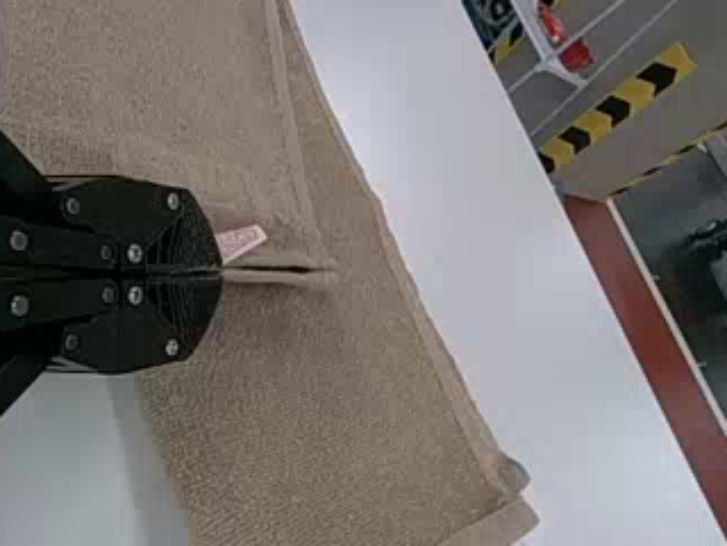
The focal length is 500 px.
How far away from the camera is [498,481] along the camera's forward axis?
268 mm

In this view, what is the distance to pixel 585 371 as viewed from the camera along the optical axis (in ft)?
1.271

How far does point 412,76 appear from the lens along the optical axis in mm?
460

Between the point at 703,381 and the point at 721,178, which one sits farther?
the point at 721,178

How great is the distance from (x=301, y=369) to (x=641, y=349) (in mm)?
2496

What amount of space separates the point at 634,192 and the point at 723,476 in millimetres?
1919

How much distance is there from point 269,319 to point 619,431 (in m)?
0.294

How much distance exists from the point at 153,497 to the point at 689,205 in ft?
15.707

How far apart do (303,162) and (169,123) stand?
8.0 cm

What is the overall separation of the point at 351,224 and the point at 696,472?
8.071 feet

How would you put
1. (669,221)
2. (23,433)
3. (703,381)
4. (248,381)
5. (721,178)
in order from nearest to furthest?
(23,433) → (248,381) → (703,381) → (669,221) → (721,178)

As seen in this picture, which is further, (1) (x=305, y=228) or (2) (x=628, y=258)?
(2) (x=628, y=258)

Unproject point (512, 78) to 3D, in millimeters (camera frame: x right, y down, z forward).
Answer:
(729, -952, 2371)

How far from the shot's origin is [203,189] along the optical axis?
260 millimetres

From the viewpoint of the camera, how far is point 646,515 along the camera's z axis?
1.128ft

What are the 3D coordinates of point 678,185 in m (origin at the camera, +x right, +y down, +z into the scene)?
(2.729, -0.760, 4.121)

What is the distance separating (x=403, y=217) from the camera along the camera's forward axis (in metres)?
0.356

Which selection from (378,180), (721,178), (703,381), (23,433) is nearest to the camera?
(23,433)

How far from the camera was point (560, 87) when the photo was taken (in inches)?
83.34

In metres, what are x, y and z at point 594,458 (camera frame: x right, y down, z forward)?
(0.164, 0.132, 0.343)

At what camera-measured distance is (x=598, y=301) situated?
0.450 meters

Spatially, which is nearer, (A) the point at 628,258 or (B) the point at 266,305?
(B) the point at 266,305

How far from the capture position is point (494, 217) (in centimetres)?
42.1
